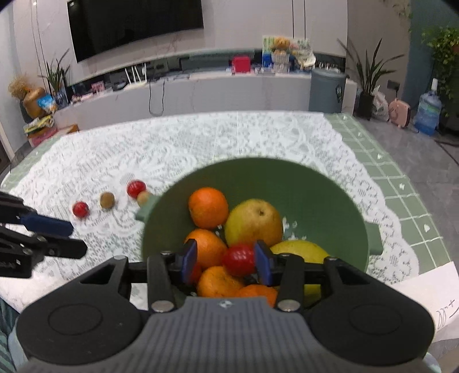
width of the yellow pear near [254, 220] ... 0.055 m
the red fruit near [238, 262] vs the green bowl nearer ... the red fruit
